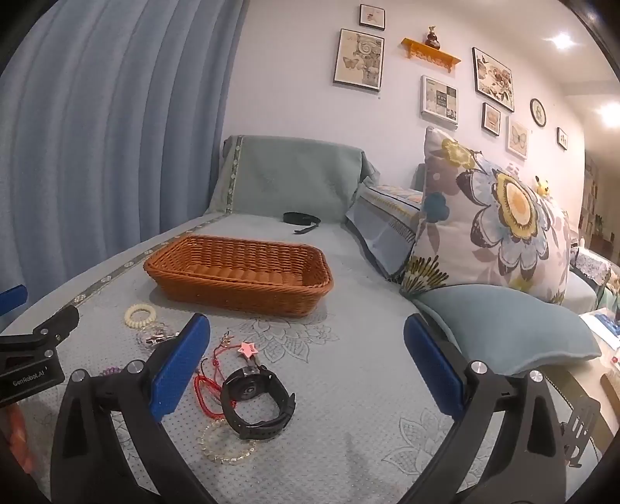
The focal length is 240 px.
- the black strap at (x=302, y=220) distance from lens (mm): 1123
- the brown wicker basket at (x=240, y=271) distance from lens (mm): 445
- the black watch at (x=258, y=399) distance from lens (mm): 198
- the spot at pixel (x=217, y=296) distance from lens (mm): 320
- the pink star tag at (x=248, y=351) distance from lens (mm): 251
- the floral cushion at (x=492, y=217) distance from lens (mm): 382
